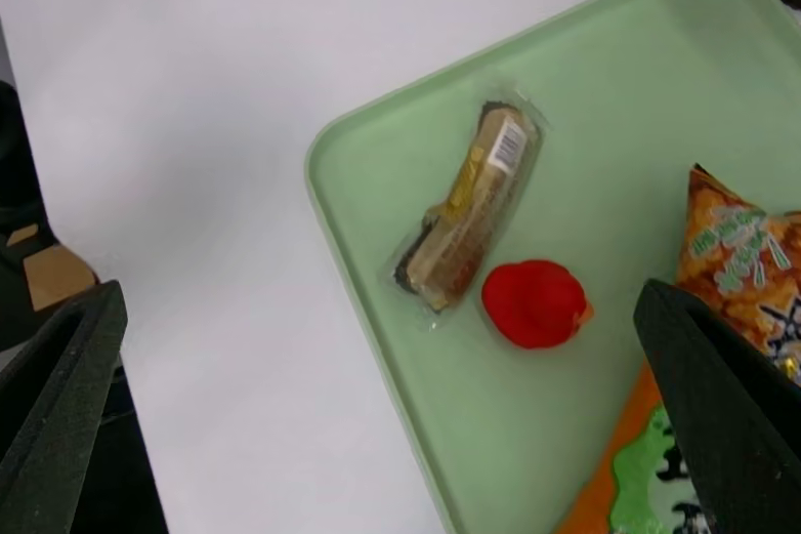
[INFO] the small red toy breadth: 0.045 m
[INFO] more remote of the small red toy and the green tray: The green tray
